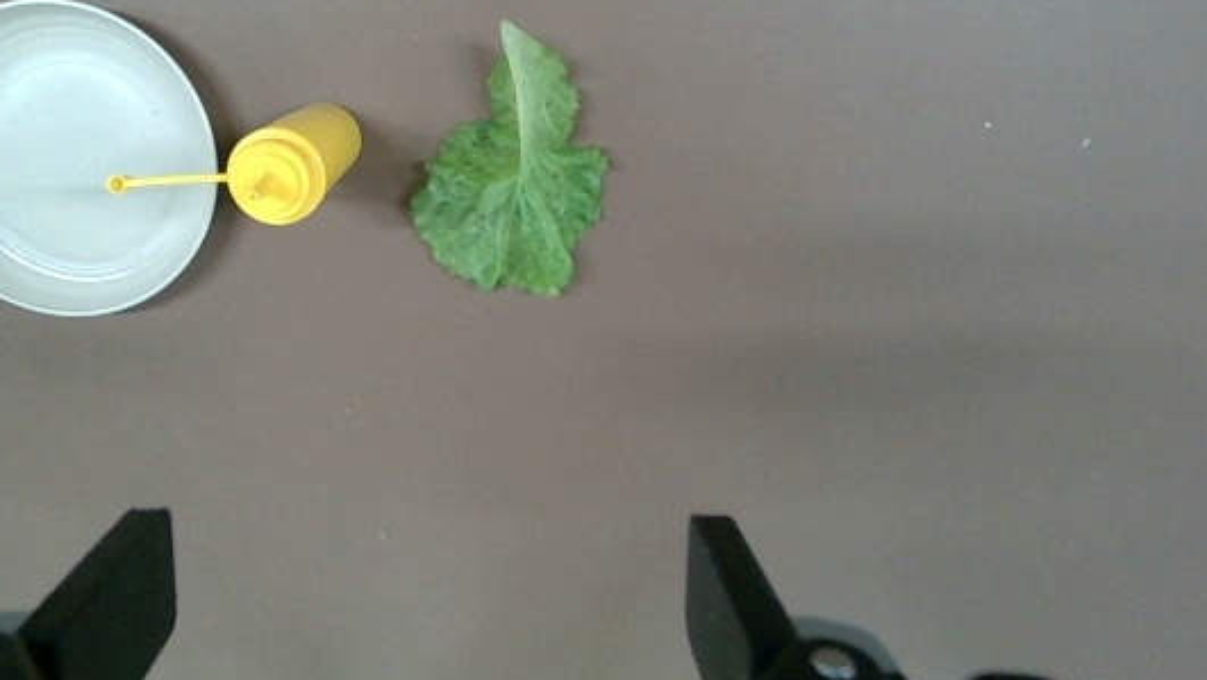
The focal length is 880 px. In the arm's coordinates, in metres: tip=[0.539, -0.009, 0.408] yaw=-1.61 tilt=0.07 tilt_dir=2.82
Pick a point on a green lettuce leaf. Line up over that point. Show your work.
Green lettuce leaf: at (503, 210)
Where the gripper would land: (485, 196)
Gap right in the picture ≈ 0.011 m
Gap up in the picture ≈ -0.010 m
Picture right, in the arm's axes = (cos(yaw), sin(yaw)) = (cos(-1.61), sin(-1.61)) = (-0.039, -0.999)
Picture up, in the arm's axes = (-sin(yaw), cos(yaw)) = (0.999, -0.039)
Move = gap right × picture right + gap up × picture up = 0.011 × (-0.039, -0.999) + (-0.010) × (0.999, -0.039) = (-0.010, -0.011) m
Target = tip + move = (0.539, -0.009) + (-0.010, -0.011) = (0.529, -0.020) m
Length of the move = √((-0.010)² + (-0.011)²) = 0.015 m
Lined up before moving (within 0.02 m)? 0.015 < 0.02, so yes
